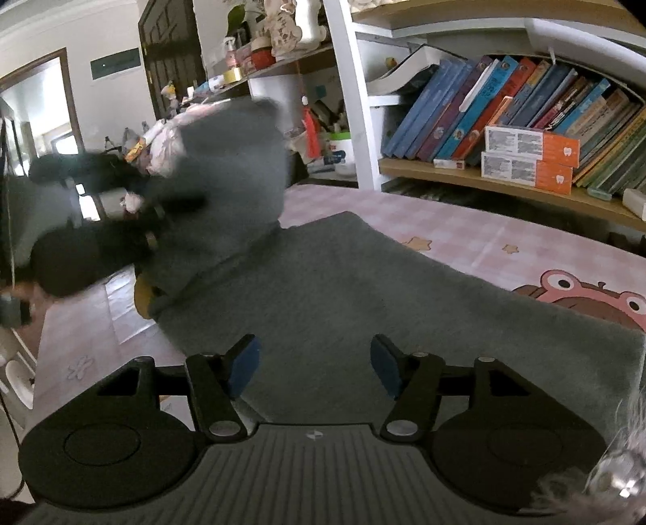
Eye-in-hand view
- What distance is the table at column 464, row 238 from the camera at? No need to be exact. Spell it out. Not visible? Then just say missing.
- Three hundred nineteen millimetres.
